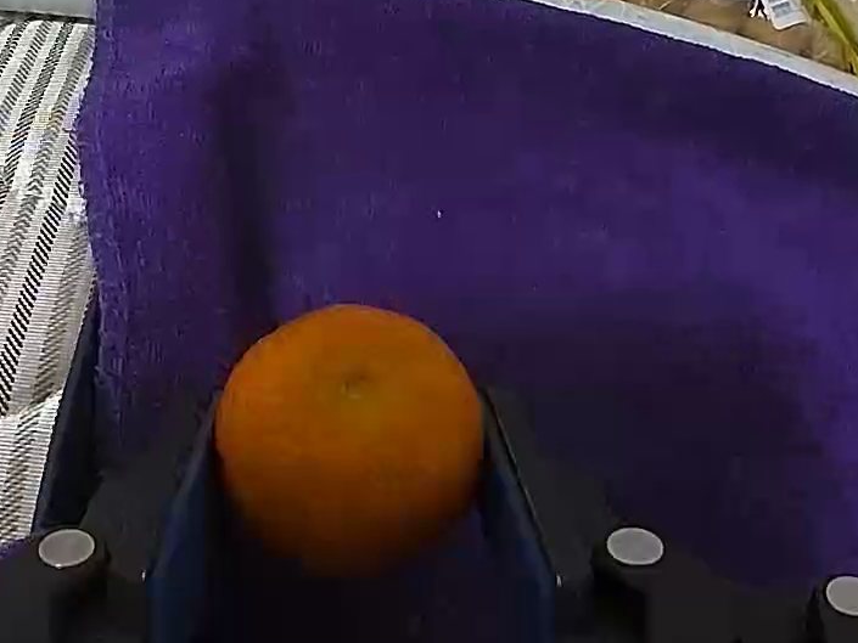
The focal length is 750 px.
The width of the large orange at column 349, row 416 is 0.038 m.
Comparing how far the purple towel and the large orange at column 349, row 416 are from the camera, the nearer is the large orange.
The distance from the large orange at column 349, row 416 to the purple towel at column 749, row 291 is 0.145 m.
